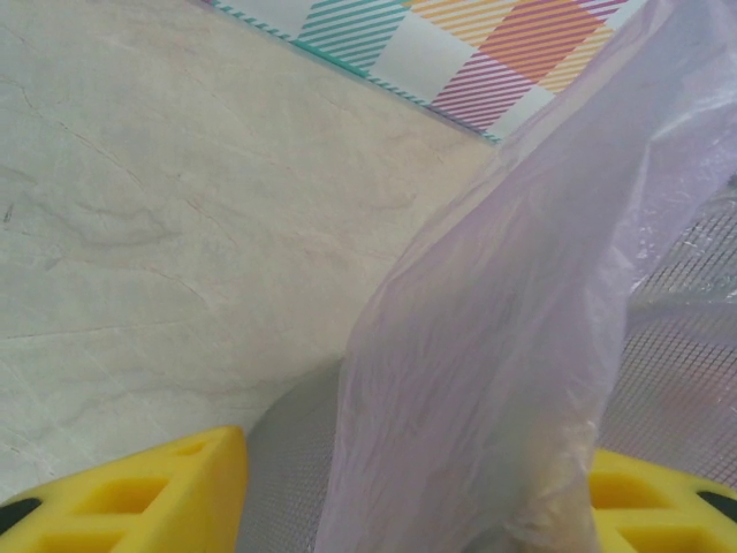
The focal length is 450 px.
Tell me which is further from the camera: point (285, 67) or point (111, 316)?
point (285, 67)

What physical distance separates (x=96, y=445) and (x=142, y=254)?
0.130m

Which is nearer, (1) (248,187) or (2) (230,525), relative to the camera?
(2) (230,525)

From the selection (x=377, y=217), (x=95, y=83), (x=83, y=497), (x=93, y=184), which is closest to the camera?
(x=83, y=497)

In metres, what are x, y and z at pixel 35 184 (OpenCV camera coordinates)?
(-0.223, -0.064, 0.305)

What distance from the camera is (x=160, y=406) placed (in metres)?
0.296

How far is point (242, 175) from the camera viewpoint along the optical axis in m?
0.384

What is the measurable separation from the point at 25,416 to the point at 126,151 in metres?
0.197

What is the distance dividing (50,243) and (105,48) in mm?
177

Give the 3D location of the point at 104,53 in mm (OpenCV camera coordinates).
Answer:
(-209, -182, 362)

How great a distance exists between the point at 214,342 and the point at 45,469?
4.74 inches

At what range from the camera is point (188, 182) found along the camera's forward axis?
359mm

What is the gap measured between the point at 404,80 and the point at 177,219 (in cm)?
32.2

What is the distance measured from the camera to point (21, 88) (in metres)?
0.323

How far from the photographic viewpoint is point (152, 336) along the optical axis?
30.8 centimetres

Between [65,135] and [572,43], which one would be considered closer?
[65,135]

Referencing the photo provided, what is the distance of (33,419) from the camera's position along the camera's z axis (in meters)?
0.262

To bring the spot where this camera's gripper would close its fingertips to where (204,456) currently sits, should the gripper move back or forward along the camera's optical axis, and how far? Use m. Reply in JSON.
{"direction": "back", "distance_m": 0.018}

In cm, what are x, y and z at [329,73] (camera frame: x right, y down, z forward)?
(-3.4, -21.7, 47.8)

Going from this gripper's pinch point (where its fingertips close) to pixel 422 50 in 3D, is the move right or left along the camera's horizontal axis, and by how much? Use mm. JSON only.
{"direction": "right", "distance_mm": 65}

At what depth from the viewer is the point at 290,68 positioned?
453 mm

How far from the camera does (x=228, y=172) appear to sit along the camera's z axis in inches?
14.94

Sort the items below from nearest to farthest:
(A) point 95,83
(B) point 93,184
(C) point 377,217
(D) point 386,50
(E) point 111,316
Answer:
1. (E) point 111,316
2. (B) point 93,184
3. (A) point 95,83
4. (C) point 377,217
5. (D) point 386,50

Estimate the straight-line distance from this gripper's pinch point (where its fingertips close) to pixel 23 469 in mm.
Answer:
259

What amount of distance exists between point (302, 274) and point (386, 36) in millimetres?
282

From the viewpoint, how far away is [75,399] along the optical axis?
0.275m

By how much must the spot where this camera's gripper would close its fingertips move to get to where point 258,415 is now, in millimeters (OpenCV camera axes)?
(-75, 63, 231)
